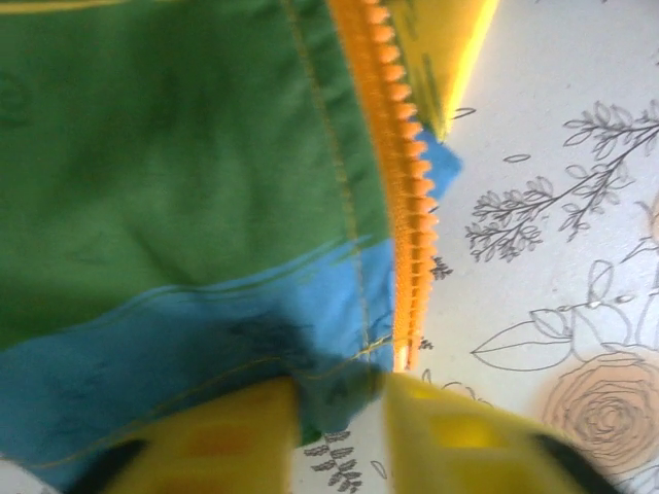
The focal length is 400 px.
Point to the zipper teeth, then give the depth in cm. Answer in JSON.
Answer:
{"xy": [411, 206], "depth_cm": 8.7}

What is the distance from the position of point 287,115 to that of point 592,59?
0.068 metres

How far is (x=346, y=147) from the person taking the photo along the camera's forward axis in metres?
0.083

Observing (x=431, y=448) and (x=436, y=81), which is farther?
(x=436, y=81)

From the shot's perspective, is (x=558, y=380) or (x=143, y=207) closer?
(x=143, y=207)

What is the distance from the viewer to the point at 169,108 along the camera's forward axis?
0.080m

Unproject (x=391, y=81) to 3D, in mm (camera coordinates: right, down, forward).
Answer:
(12, -33, 81)

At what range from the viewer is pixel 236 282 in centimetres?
8.7

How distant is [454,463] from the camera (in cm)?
5.8

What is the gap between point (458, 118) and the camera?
0.088 m

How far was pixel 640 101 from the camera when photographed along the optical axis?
0.089 m

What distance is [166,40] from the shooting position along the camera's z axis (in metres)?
0.077

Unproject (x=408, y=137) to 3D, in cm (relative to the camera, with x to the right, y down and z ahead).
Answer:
(1.6, -2.3, 8.3)

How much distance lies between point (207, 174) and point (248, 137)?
0.011m

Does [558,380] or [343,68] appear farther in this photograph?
[558,380]

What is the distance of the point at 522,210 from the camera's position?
0.093 meters

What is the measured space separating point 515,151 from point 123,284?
9.1cm
